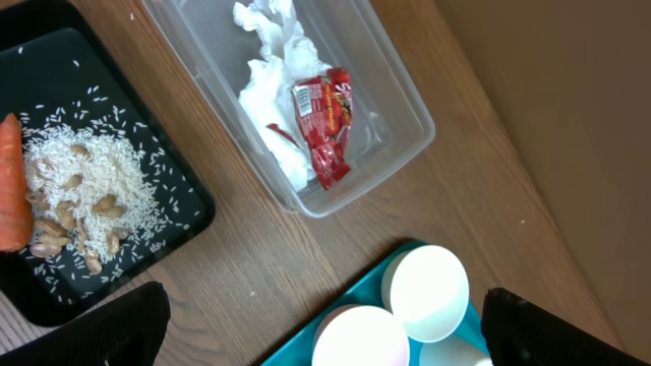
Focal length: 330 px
[request] Could you estimate how far the black tray near [193, 207] is from the camera? Measure in centimetres. No need to be exact. Number only.
[reply] 37
[request] What depth would a depth sensor at the camera report for the red wrapper near [324, 121]? Measure in centimetres. No need to be exact. Number only.
[reply] 39
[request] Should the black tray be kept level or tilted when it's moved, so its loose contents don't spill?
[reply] Level
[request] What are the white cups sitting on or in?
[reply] A teal tray
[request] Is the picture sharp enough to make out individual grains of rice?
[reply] Yes, fairly sharp
